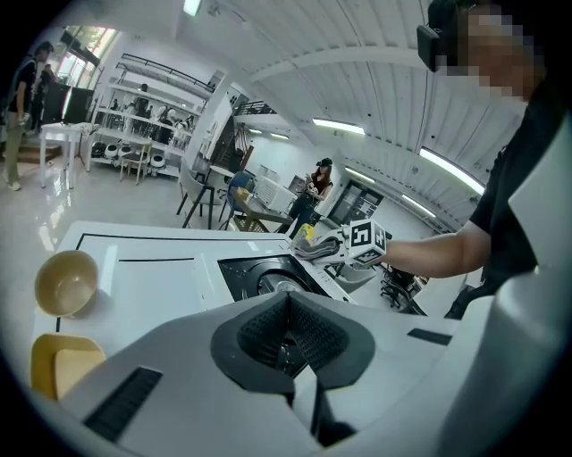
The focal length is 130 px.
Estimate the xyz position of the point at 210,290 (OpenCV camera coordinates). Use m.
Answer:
(-0.120, 0.100, 0.184)

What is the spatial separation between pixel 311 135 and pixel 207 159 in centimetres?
412.0

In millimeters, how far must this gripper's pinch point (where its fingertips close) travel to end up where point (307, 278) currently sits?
238

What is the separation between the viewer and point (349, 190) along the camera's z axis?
5527mm

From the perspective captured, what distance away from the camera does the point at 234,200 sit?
167.3cm

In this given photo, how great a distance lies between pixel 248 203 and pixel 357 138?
3443mm

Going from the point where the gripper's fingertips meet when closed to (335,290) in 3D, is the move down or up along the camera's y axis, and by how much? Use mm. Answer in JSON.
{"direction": "down", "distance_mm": 123}

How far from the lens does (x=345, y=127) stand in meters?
2.206

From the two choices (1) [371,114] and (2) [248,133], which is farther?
(2) [248,133]

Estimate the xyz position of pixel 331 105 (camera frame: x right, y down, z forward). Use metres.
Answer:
(0.978, -2.712, 2.335)

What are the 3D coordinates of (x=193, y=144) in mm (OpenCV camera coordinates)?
(-2039, -1806, 2320)

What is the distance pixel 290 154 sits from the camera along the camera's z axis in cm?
517.4

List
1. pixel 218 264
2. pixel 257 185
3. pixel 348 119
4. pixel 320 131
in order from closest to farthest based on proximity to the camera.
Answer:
pixel 218 264
pixel 257 185
pixel 348 119
pixel 320 131

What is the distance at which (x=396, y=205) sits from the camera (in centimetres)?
482.7

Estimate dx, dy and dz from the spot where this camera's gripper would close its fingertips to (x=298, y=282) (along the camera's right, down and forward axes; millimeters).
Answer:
(18, 84, 207)

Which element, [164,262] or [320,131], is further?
[320,131]

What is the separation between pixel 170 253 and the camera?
0.848 ft

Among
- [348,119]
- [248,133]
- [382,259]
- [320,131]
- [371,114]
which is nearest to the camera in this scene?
[382,259]

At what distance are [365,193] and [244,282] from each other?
627.9cm

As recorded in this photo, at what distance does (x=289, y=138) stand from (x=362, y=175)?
331.4 cm

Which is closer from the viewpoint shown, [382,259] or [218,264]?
[218,264]

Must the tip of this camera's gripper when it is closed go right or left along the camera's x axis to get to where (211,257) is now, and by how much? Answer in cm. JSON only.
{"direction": "left", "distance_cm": 15.1}

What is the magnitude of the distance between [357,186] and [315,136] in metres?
2.749

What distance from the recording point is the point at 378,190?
493.6 cm

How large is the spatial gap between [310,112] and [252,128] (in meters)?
4.036

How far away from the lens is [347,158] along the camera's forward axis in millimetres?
4896

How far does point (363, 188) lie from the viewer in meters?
5.273
